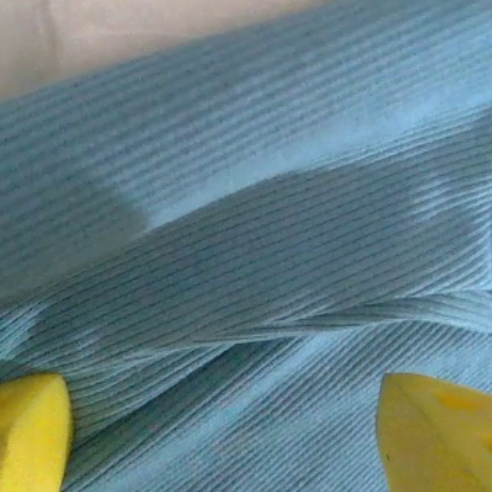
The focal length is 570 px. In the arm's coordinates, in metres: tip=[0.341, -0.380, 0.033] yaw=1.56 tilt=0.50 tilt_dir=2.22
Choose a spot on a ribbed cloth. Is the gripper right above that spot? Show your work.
Ribbed cloth: at (312, 216)
Spot straight below the gripper: (208, 389)
Error right in the picture ≈ 0.020 m
Error up in the picture ≈ 0.028 m
Picture right, in the arm's axes = (cos(yaw), sin(yaw)) = (cos(1.56), sin(1.56)) = (0.011, 1.000)
Picture up, in the arm's axes = (-sin(yaw), cos(yaw)) = (-1.000, 0.011)
Move = error right * picture right + error up * picture up = 0.020 * (0.011, 1.000) + 0.028 * (-1.000, 0.011) = (-0.028, 0.020) m
Goal = tip + move = (0.341, -0.380) + (-0.028, 0.020) = (0.313, -0.360) m
Length of the move = sqrt((-0.028)^2 + 0.020^2) = 0.034 m
Lined up (within 0.02 m)? 0.034 >= 0.02, so no
